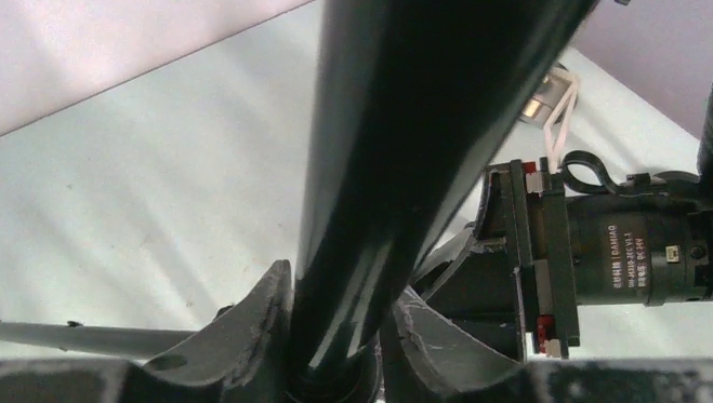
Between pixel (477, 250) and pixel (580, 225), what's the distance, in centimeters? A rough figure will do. 5 cm.
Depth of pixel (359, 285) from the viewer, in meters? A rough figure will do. 0.08 m.
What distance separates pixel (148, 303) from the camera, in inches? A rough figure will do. 15 in.
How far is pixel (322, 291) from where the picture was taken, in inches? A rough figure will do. 3 in.
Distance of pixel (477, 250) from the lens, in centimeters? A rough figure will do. 23 cm.
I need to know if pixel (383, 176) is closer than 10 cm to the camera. Yes.
